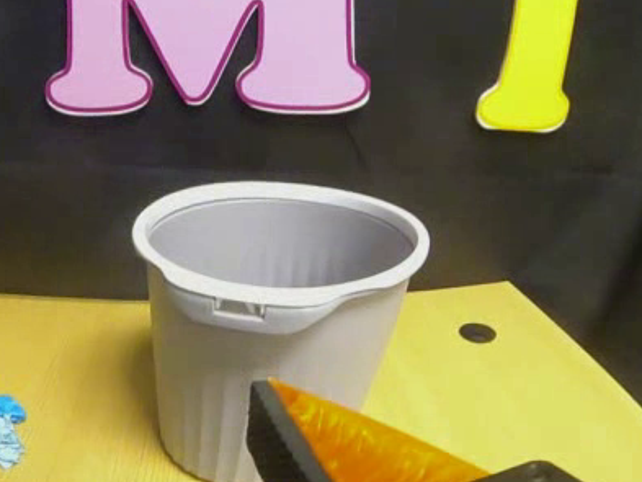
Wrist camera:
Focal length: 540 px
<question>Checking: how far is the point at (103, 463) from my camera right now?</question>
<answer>~40.8 cm</answer>
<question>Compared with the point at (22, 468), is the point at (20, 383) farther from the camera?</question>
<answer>yes</answer>
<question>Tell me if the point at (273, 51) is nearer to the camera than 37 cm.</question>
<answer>no</answer>
